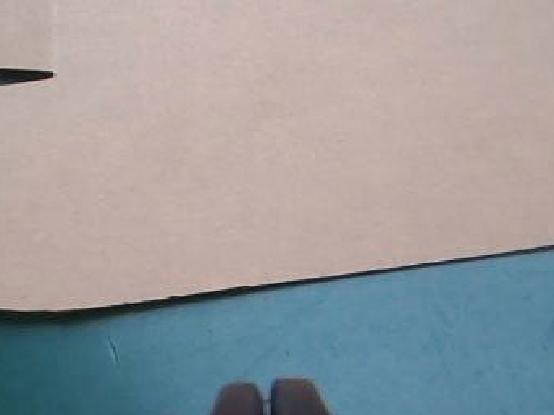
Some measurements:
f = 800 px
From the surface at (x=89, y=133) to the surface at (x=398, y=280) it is 0.12 m.
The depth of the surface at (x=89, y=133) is 0.27 m.
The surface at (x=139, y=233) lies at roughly 0.26 m from the camera.
